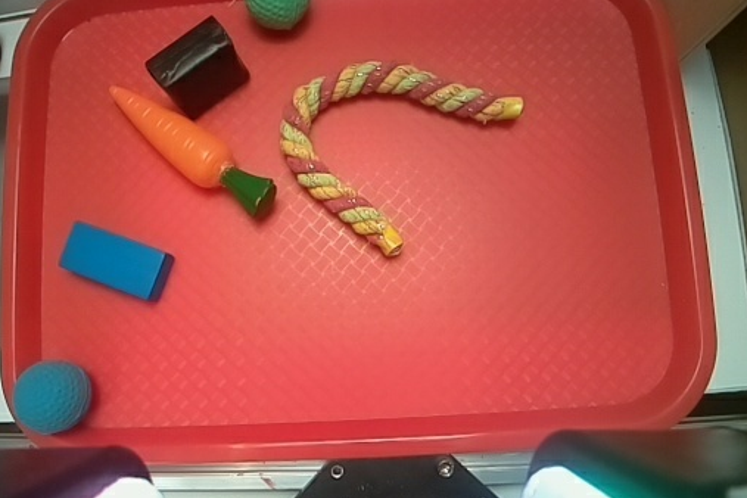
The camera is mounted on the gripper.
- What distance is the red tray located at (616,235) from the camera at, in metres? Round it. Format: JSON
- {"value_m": 0.28}
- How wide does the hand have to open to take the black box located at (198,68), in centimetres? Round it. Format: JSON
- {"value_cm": 5}
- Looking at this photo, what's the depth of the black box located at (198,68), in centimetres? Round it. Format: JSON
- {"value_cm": 27}
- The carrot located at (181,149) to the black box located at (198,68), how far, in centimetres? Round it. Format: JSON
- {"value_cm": 5}
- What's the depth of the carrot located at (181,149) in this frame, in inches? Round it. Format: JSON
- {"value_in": 11}
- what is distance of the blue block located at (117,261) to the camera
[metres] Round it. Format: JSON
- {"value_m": 0.28}
